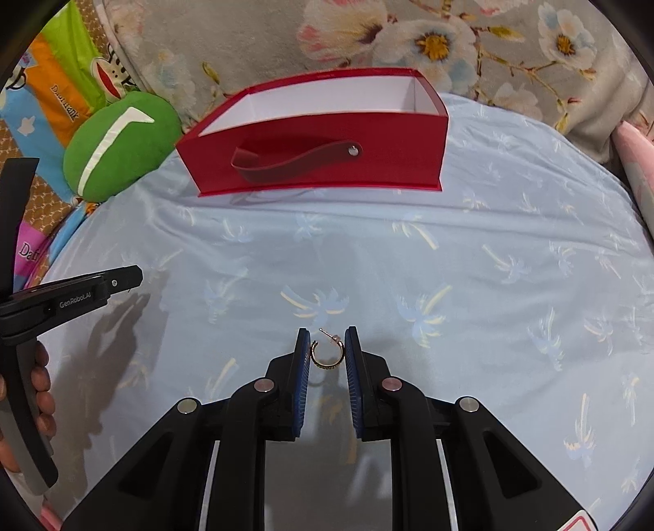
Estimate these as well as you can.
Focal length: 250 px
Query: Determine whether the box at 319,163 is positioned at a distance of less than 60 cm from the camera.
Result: Yes.
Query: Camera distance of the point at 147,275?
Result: Around 23.2 cm.
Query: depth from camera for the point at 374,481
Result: Around 10.3 cm.
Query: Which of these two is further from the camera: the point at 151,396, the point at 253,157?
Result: The point at 253,157.
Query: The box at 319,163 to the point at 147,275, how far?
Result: Around 22.8 cm.
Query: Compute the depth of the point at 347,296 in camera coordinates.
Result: Around 18.6 cm.
